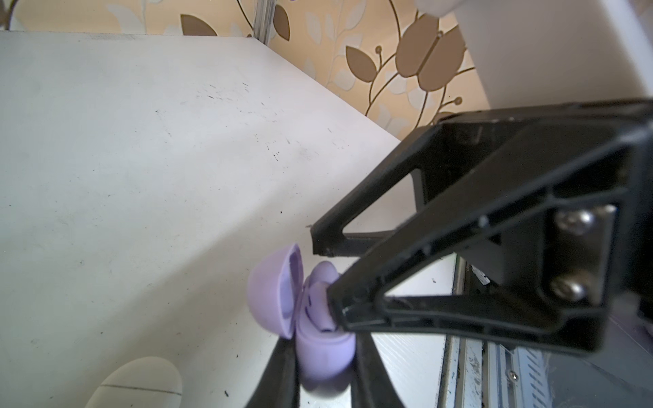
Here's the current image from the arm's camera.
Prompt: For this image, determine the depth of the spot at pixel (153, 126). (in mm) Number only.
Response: 309

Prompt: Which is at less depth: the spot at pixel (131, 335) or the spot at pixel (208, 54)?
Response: spot at pixel (131, 335)

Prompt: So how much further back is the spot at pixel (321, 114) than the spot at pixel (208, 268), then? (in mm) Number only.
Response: 293

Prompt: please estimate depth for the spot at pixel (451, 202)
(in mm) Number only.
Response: 64

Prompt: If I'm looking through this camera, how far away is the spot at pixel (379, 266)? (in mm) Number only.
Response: 66

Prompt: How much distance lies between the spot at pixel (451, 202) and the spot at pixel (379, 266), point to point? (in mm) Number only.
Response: 26

